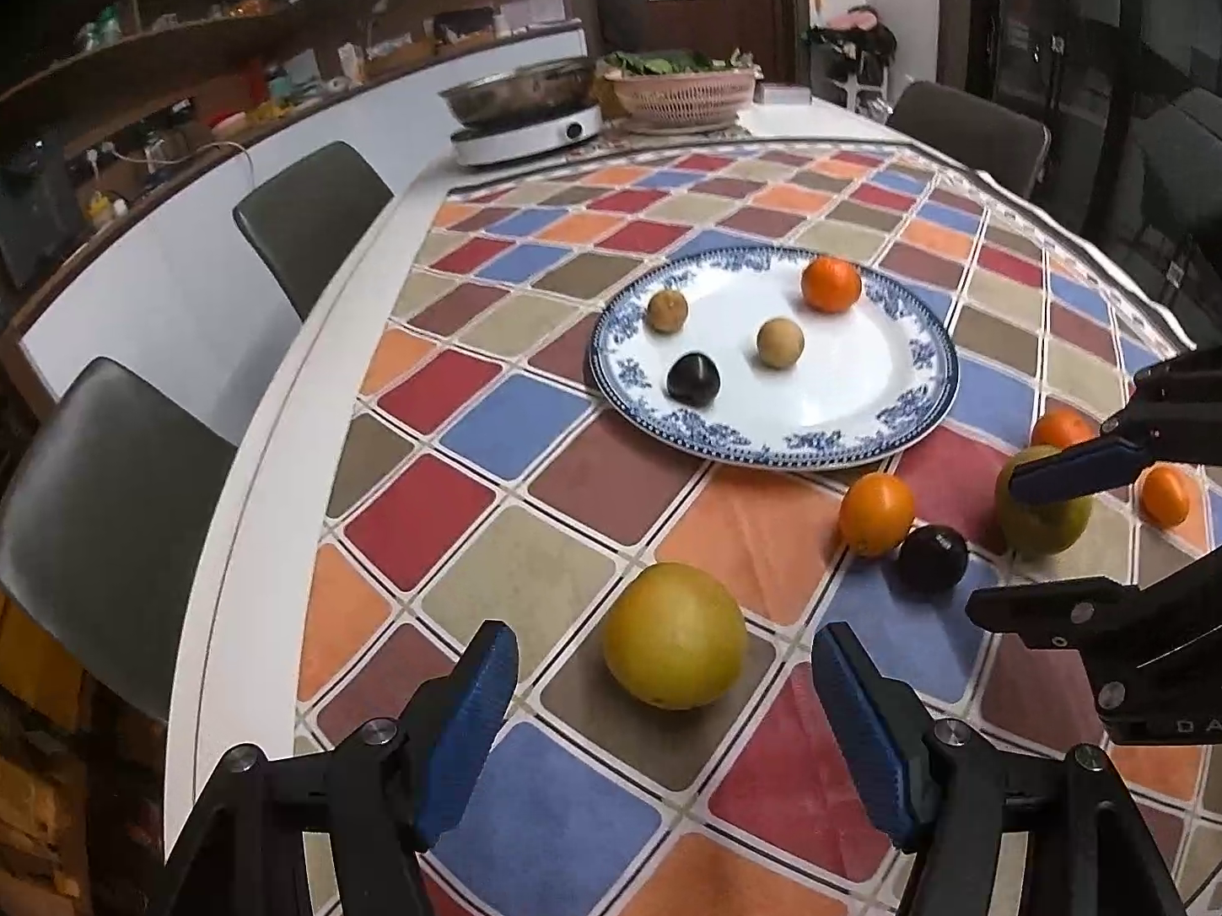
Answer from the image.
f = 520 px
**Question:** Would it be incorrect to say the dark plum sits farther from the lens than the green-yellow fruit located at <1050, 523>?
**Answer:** no

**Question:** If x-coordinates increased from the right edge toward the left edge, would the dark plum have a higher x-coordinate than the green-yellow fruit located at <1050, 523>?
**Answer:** yes

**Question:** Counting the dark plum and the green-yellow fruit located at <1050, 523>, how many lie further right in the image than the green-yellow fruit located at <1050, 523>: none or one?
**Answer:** none

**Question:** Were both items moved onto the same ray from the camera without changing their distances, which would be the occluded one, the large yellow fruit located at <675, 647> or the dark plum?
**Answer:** the dark plum

